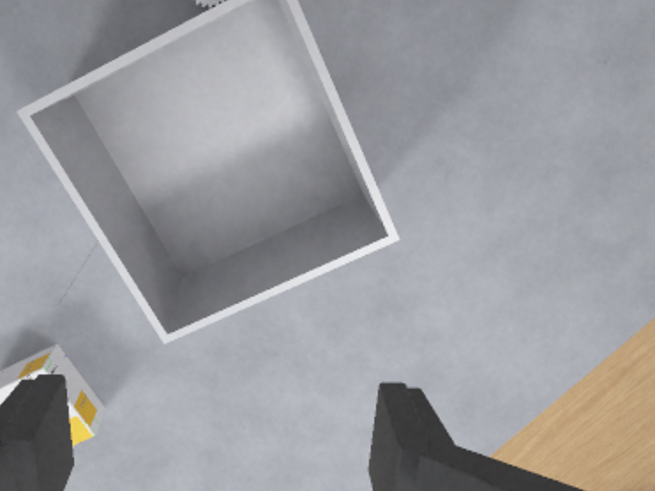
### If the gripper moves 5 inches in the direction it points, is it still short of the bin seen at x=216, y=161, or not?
yes

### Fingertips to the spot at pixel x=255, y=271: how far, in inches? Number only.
10.7

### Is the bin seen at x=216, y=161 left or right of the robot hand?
left

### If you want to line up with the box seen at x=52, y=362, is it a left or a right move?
left

